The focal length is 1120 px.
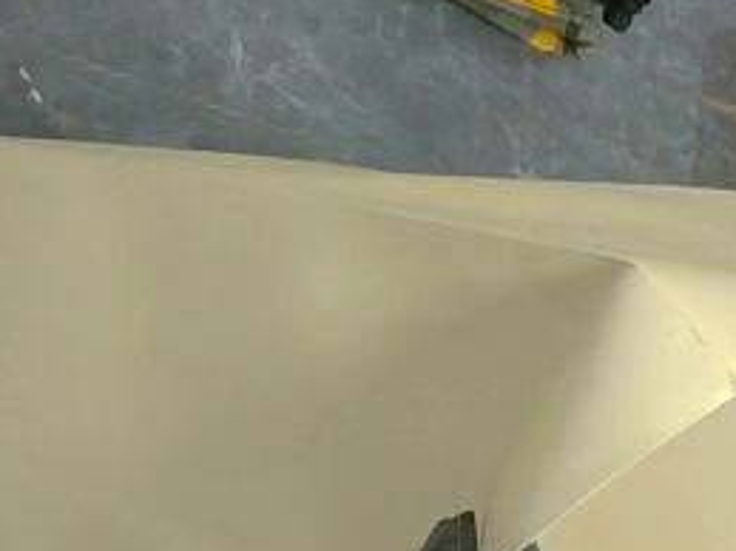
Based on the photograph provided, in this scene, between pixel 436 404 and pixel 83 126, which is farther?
pixel 83 126

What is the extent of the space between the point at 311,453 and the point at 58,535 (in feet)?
0.218

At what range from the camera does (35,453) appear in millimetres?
216

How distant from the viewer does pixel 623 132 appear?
0.656m

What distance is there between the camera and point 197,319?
19.0 cm

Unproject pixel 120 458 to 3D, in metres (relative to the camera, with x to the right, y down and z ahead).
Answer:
(-0.043, 0.033, 0.200)

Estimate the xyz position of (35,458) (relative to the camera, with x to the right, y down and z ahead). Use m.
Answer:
(-0.063, 0.035, 0.216)

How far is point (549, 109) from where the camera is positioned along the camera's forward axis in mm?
600

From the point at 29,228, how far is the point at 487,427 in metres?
0.112

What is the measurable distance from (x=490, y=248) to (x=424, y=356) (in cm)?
1.8

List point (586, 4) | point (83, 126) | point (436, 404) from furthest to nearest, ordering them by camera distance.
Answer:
point (586, 4)
point (83, 126)
point (436, 404)

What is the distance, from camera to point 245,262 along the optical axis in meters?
0.185

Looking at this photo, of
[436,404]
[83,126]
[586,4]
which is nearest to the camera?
[436,404]

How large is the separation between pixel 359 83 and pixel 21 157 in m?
0.279

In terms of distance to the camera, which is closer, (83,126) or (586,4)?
(83,126)

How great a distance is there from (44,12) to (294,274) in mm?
241

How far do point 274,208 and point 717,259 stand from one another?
0.070 m

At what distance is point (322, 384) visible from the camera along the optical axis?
172mm

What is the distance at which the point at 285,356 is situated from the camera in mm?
178

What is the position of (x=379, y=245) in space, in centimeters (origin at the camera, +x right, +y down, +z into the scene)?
(0.2, -0.4, 16.9)

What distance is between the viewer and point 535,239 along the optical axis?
0.152 meters

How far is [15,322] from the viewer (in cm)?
22.3
